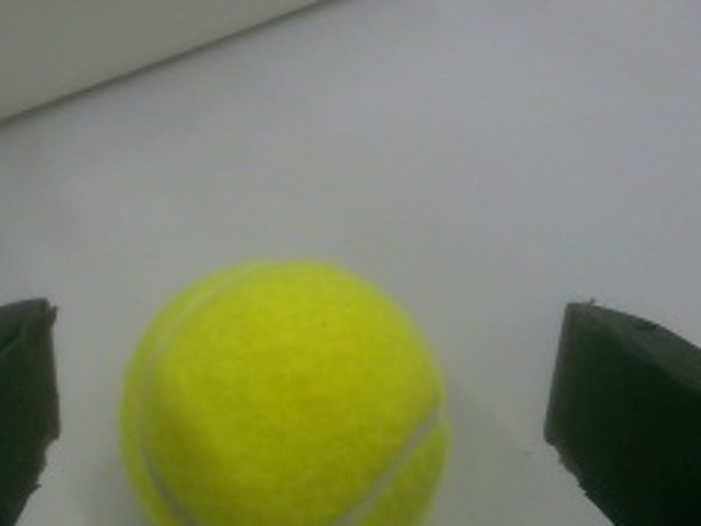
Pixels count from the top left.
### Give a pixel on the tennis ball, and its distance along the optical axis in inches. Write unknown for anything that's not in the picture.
(286,429), 4.1 in

